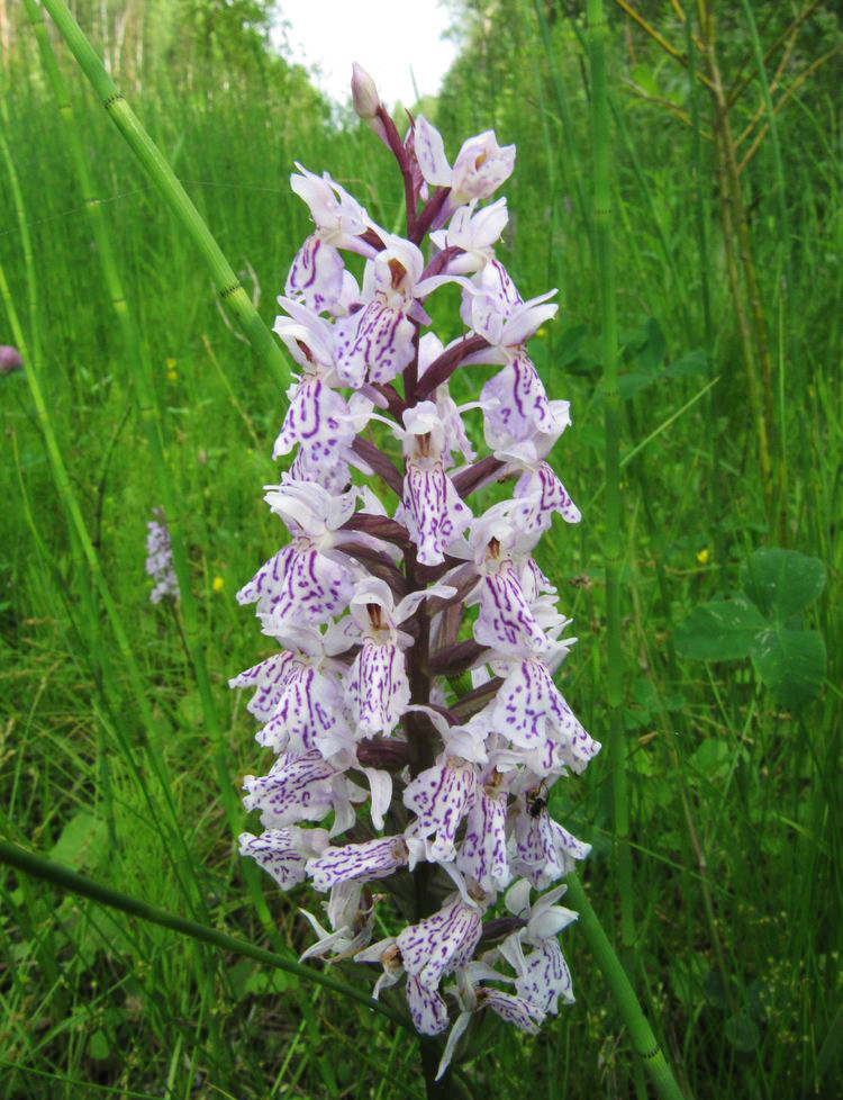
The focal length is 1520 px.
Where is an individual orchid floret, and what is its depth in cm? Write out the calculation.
Location: (429, 486)
Endpoints: (422, 402), (438, 564)
Apparent span = √((438 − 422)² + (564 − 402)²) = 163 px
Actual span ≈ 1.7 cm
Distance = focal length × actual span ÷ apparent span = 1520 × 1.7 ÷ 163 = 15.9 cm
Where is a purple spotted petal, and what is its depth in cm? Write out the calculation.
Location: (299, 586)
Endpoints: (237, 593), (353, 584)
Apparent span = √((353 − 237)² + (593 − 584)²) = 116 px
Actual span ≈ 1.2 cm
Distance = focal length × actual span ÷ apparent span = 1520 × 1.2 ÷ 116 = 15.7 cm
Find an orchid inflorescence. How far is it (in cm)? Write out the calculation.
Location: (414, 605)
Endpoints: (360, 72), (441, 1071)
Apparent span = √((441 − 360)² + (1071 − 72)²) = 1002 px
Actual span ≈ 10.5 cm
Distance = focal length × actual span ÷ apparent span = 1520 × 10.5 ÷ 1002 = 15.9 cm
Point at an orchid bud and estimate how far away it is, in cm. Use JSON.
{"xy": [366, 100], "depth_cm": 15.5}
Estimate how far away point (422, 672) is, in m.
0.164
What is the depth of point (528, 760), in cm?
16.0
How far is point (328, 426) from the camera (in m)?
0.155
